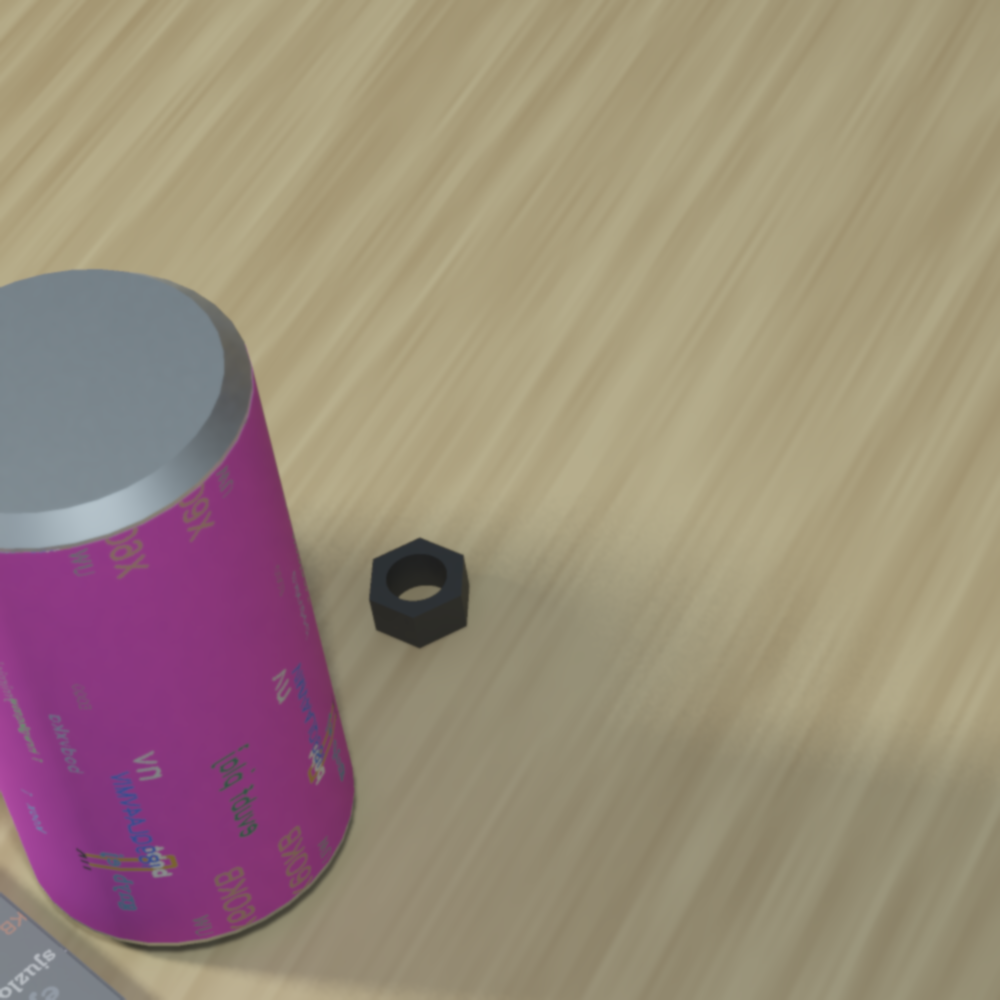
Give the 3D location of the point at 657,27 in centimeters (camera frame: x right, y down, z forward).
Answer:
(4.0, -11.9, 73.2)

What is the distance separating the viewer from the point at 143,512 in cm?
47.2

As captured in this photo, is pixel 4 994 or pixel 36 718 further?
pixel 4 994

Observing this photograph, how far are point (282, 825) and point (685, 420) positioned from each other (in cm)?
14.8

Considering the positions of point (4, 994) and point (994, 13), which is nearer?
point (4, 994)

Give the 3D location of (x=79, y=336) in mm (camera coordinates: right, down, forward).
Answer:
(-72, -28, 498)

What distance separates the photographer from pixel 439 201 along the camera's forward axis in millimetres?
697

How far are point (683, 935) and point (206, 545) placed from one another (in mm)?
127

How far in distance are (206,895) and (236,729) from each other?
43 millimetres

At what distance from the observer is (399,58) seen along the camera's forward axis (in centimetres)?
73.6

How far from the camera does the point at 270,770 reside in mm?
531

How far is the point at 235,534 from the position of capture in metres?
0.491

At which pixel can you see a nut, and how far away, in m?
(413, 573), 0.611 m

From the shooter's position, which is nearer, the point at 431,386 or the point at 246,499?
the point at 246,499

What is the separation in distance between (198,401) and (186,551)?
2.5 centimetres

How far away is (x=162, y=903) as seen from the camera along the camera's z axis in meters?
0.543

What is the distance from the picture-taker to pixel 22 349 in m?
0.497

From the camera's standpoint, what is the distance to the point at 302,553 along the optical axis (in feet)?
2.048
